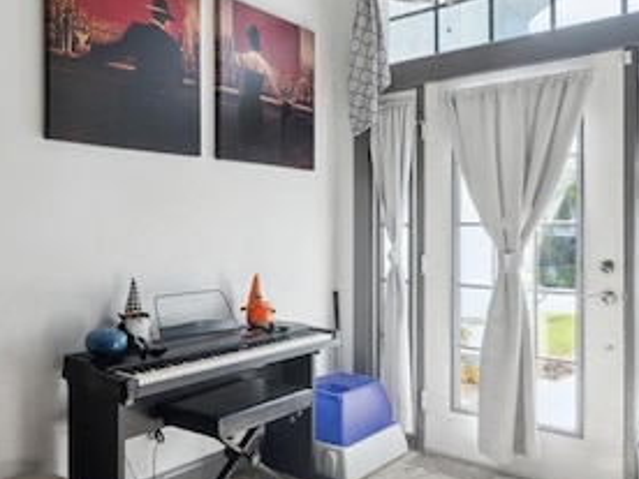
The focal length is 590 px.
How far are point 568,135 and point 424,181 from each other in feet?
2.59

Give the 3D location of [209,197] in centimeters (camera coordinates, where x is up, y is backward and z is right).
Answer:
(23, -310, -62)

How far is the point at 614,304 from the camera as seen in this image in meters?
3.27

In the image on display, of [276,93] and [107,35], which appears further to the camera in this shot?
[276,93]

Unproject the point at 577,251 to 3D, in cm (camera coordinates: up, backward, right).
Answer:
(-5, -336, 126)

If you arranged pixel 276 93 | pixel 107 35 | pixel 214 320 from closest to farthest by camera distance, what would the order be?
1. pixel 107 35
2. pixel 214 320
3. pixel 276 93

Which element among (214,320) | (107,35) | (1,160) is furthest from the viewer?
(214,320)

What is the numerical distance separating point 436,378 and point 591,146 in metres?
1.53

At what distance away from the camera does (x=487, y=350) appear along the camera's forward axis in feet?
11.5

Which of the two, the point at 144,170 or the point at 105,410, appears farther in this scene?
the point at 144,170

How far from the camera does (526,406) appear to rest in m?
3.43

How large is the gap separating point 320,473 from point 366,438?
348mm

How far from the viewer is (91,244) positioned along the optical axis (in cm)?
247

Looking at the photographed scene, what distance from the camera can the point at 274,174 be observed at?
3564 mm

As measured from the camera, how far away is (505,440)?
3438mm

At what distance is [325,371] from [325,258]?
0.75 m

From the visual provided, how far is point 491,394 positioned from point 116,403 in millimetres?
2172

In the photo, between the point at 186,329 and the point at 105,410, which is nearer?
the point at 105,410

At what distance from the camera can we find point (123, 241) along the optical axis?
2627mm

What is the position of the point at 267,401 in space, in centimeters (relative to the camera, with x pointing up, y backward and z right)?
(-69, -252, -25)

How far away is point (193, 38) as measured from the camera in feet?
9.62

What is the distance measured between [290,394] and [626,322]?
1729 mm

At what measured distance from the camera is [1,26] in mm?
2100
